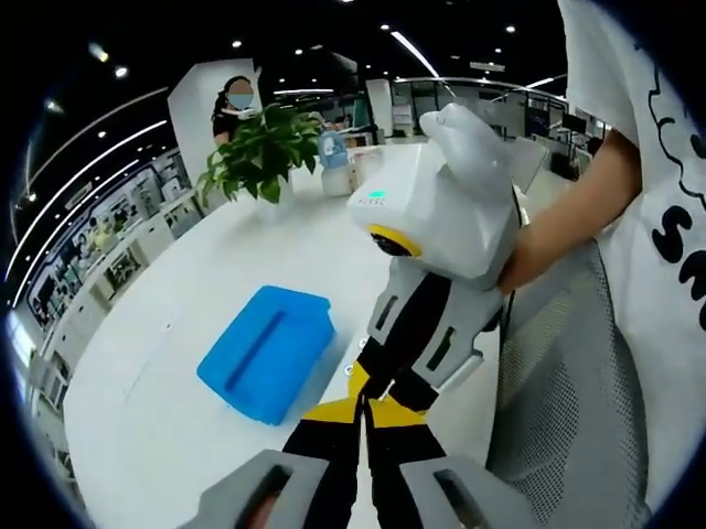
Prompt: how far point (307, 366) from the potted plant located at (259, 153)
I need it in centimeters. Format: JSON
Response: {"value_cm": 49.3}

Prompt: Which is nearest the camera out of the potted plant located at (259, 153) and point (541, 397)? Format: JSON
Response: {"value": "point (541, 397)"}

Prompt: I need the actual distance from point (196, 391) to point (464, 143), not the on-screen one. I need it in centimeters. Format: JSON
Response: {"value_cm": 40.2}

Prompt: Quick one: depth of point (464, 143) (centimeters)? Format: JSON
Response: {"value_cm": 7.3}

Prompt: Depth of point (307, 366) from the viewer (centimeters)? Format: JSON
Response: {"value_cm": 25.3}

